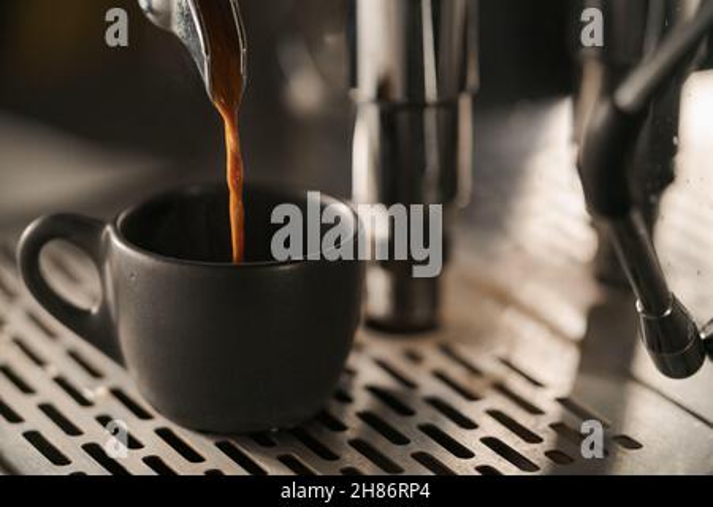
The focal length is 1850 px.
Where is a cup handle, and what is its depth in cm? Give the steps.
Location: (51, 298)
Opposite edges: (45, 217), (119, 362)
Size in the image = √((119 − 45)² + (362 − 217)²) = 163 px
True size ≈ 4.3 cm
Distance = focal length × true size ÷ size in the image = 1850 × 4.3 ÷ 163 = 48.8 cm
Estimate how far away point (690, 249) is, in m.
0.48
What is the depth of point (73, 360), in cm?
52.1
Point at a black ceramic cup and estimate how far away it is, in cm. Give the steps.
Location: (208, 306)
Opposite edges: (24, 236), (344, 360)
Size in the image = √((344 − 24)² + (360 − 236)²) = 343 px
True size ≈ 8.7 cm
Distance = focal length × true size ÷ size in the image = 1850 × 8.7 ÷ 343 = 46.9 cm
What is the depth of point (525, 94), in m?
0.64
